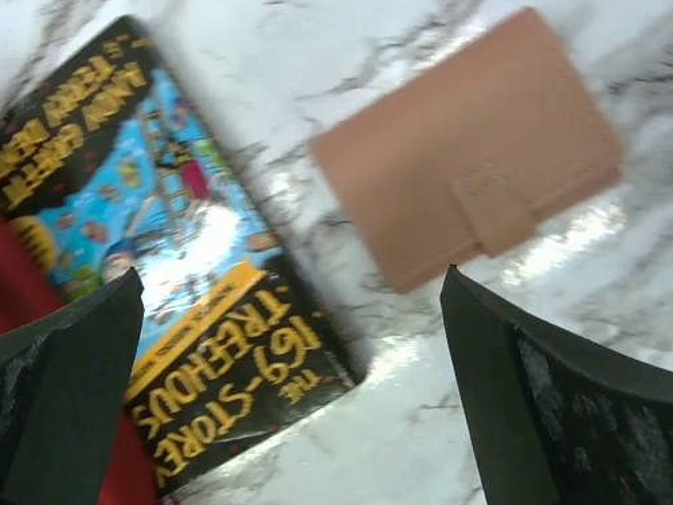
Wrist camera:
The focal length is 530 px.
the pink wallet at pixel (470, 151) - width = 10.5 cm
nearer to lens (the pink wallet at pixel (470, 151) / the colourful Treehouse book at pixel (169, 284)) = the pink wallet
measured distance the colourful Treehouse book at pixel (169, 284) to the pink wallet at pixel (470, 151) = 14.5 cm
